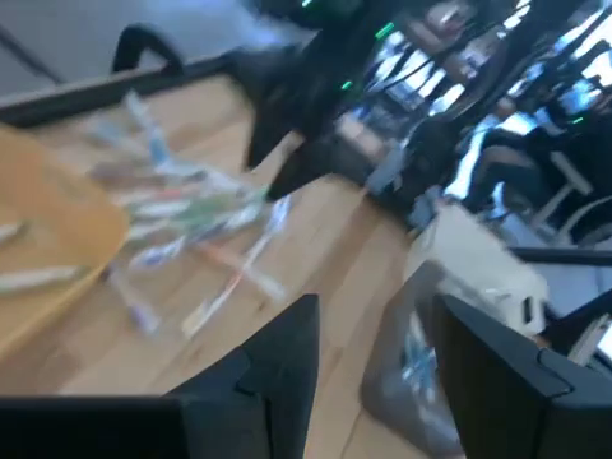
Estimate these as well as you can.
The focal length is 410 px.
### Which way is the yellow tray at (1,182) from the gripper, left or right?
left

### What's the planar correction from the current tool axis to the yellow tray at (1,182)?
0.296 m to the left, 0.021 m down

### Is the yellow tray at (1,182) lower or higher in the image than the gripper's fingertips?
higher

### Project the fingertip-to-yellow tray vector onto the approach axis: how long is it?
0.235 m

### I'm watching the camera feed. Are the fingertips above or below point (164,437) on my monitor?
above

